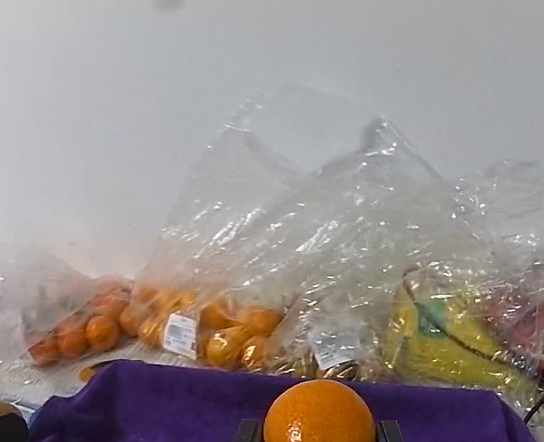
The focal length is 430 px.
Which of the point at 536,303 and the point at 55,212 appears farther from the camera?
the point at 55,212

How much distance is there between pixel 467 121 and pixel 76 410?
427 millimetres

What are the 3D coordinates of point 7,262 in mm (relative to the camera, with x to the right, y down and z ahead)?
(-268, 25, 371)

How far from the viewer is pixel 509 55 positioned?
13.06 inches

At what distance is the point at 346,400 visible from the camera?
0.336 ft

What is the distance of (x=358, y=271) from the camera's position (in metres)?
0.357

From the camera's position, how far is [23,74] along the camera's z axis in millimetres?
474

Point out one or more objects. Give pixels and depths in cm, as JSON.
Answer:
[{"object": "large orange", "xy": [318, 438], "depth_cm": 9.2}]

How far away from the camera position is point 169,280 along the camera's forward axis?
1.410 feet

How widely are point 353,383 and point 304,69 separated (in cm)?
28.5

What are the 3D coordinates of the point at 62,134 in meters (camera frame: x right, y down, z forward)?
(-0.261, -0.121, 0.485)

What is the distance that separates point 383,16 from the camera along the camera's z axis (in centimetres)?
35.6

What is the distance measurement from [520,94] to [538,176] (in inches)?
6.62

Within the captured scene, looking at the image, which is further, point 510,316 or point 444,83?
point 444,83

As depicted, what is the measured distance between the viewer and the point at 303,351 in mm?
342

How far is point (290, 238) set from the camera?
39.4cm

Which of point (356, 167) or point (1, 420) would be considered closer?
point (1, 420)

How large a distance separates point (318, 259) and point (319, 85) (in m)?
0.166
